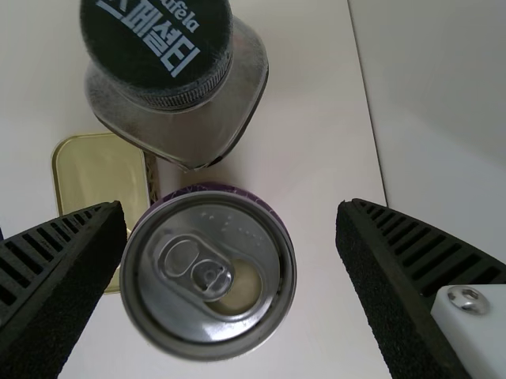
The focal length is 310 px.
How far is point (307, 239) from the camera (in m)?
0.255
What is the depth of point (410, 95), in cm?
20.7
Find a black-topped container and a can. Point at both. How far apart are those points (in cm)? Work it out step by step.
Black-topped container: pixel (176, 75), depth ≈ 8.1 cm
Can: pixel (208, 275), depth ≈ 9.7 cm
Difference across the image ≈ 5.7 cm
Depth difference = 9.7 - 8.1 = 1.6 cm
Straight-line distance = √(difference across the image² + depth difference²) = √(5.7² + 1.6²) = 5.9 cm
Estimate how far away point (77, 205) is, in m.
0.190
